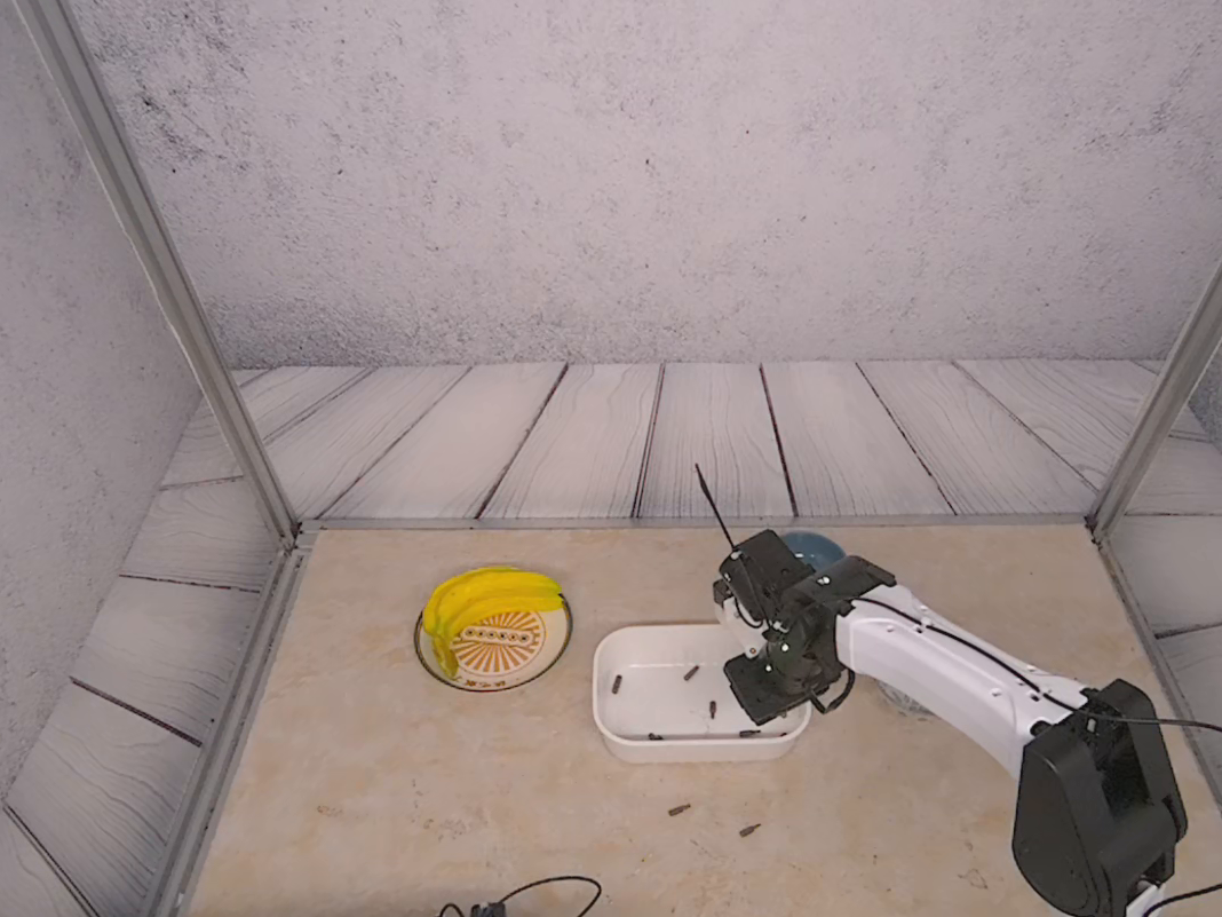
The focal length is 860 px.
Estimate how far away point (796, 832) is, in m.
0.94
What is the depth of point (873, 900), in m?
0.89
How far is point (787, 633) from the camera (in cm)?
69.5
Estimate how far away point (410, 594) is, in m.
1.16
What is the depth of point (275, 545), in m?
1.26
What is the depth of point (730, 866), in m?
0.91
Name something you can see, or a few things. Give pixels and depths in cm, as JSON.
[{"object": "patterned plate", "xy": [494, 653], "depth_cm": 108.3}, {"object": "yellow bananas", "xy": [457, 600], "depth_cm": 107.5}]
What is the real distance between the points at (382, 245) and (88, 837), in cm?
68.1
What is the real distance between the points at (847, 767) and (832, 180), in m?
0.64
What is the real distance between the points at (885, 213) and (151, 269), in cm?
80.0
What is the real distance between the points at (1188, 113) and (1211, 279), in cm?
20.2
